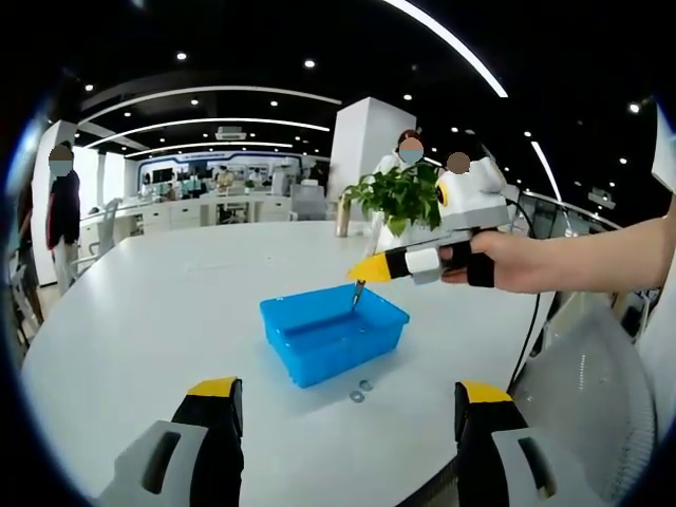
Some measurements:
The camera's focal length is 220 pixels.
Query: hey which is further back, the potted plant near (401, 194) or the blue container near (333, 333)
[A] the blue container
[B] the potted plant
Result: [B]
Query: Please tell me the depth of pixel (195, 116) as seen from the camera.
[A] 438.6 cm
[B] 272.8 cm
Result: [B]
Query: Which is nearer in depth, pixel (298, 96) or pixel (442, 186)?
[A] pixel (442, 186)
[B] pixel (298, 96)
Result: [A]
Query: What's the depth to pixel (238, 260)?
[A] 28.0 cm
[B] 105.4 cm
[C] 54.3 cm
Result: [C]
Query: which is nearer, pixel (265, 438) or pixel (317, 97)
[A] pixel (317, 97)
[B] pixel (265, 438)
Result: [B]
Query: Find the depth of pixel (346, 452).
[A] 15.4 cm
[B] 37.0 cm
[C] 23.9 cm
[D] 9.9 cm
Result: [A]
